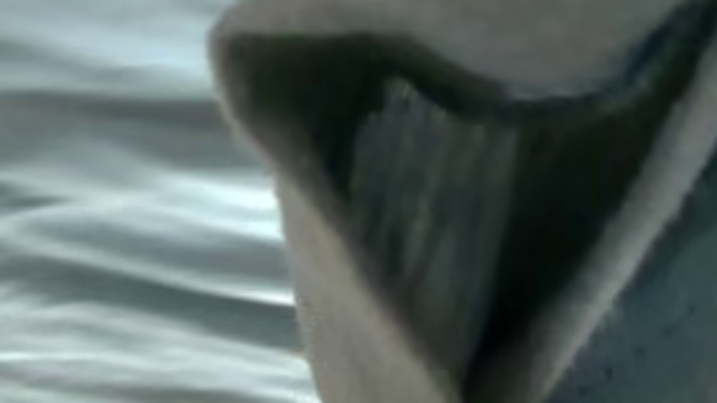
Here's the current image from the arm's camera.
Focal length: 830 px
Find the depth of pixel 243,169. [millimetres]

218 mm

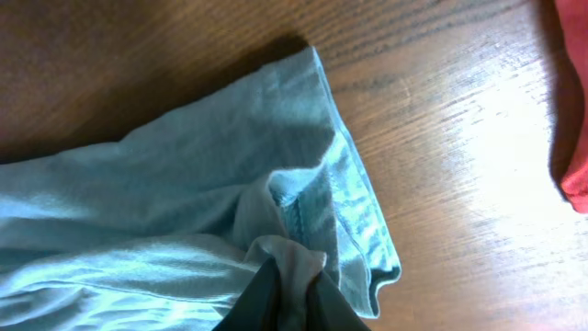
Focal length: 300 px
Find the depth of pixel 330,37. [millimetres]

119 mm

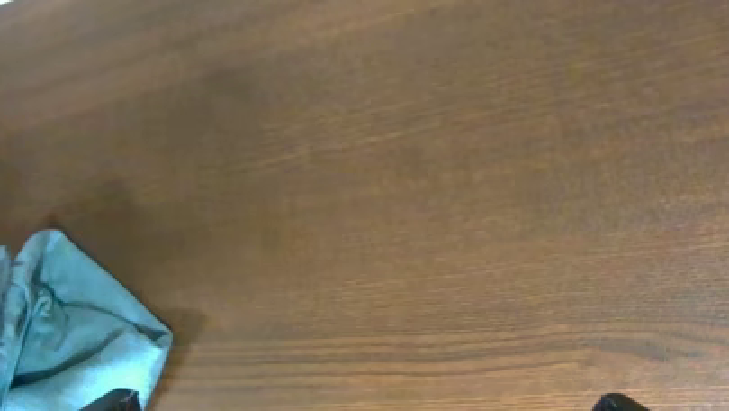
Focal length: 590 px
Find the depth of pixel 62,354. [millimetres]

479 mm

